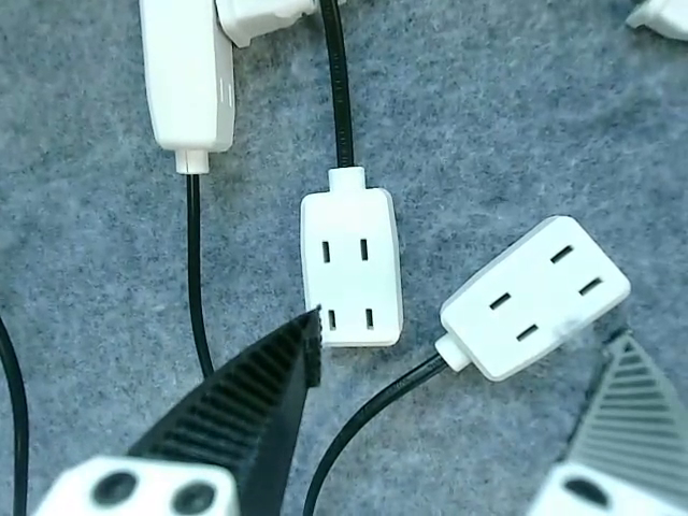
How far should the jaws open to grab the outlet sockets? I need it in centimeters. Leave out the unit.
3
What's your best estimate of how long the outlet sockets is? I need it in centimeters. Leave out the unit.
6
Tell me the distance from the viewpoint to the outlet sockets. I need it in centimeters. Leave out the unit.
16
